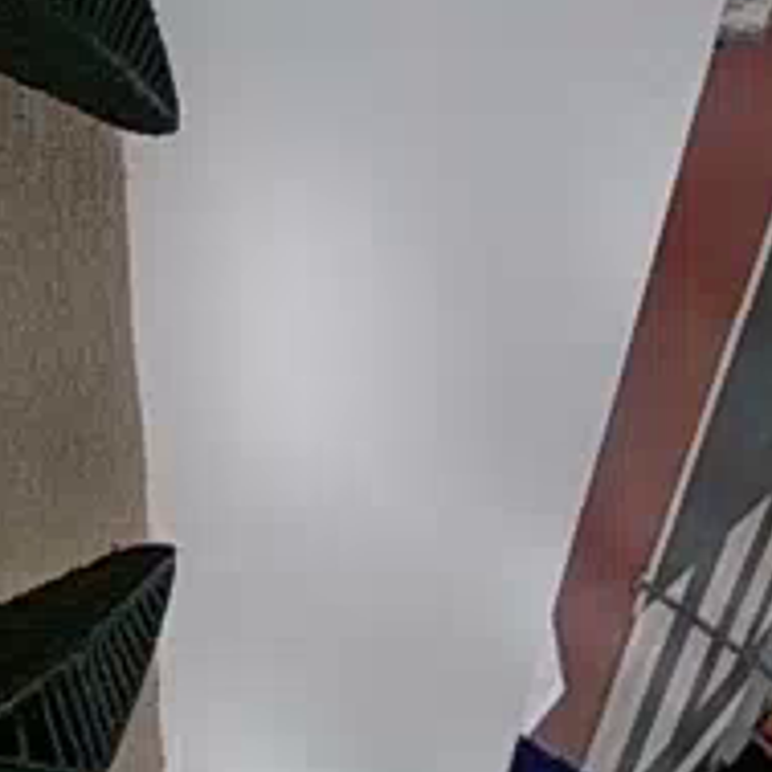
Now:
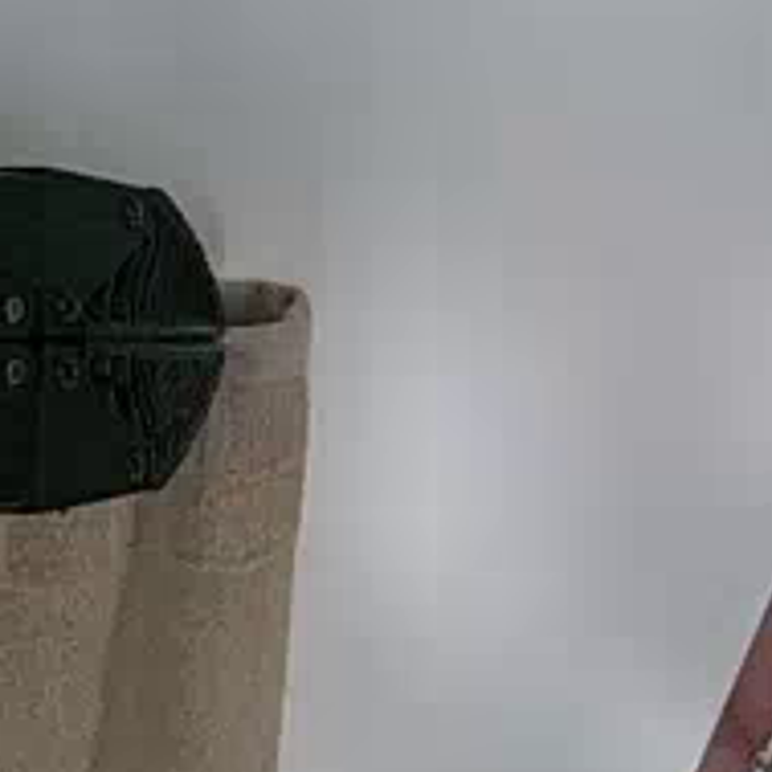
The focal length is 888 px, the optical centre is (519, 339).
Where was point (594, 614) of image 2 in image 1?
[455, 338]
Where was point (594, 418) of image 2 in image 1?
[427, 108]
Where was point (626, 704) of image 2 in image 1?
[500, 442]
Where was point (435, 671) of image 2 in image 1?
[299, 388]
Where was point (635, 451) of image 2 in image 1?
[474, 153]
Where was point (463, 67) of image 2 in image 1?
out of view
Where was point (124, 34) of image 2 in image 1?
out of view
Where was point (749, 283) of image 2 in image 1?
out of view
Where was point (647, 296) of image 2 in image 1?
out of view
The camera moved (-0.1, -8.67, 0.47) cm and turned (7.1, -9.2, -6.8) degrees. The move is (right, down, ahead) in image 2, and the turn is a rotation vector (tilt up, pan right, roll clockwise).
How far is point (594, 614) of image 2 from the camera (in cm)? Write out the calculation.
Same point in image 1: (455, 338)
Lens distortion: small
Corrected for the turn = (455, 338) rotated by (-7.1, 9.2, 6.8) degrees = (592, 449)
Shift in y = 449 − 614 = -165 px
Pixels from centre = 449 − 339 = 110 px
Depth = (focal length × move down − pixels from centre × move ahead) / shift = (888 × (-8.67) − 110 × 0.47) / (-165) = (-7698.96 − 51.7) / (-165) = -7750.66 / (-165) = 47.0 cm
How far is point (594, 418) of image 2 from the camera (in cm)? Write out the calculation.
Same point in image 1: (427, 108)
Lens distortion: small
Corrected for the turn = (427, 108) rotated by (-7.1, 9.2, 6.8) degrees = (591, 222)
Shift in y = 222 − 418 = -196 px
Pixels from centre = 222 − 339 = -117 px
Depth = (focal length × move down − pixels from centre × move ahead) / shift = (888 × (-8.67) − (-117) × 0.47) / (-196) = (-7698.96 − (-54.99)) / (-196) = -7643.97 / (-196) = 39.0 cm
